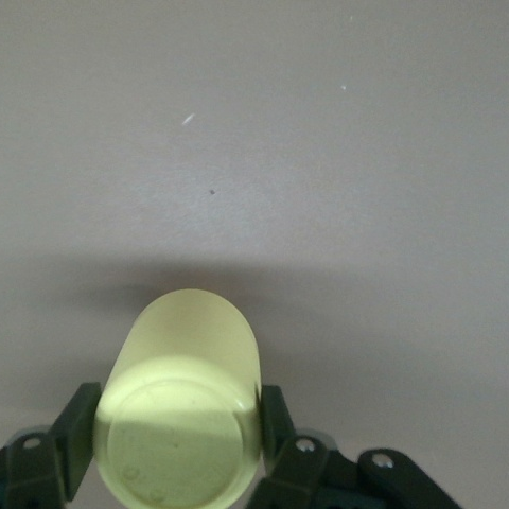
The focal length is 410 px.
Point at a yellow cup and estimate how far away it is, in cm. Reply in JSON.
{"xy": [178, 442], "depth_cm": 12.9}
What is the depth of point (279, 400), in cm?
14.2
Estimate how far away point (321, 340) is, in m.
0.24
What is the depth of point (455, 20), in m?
0.23
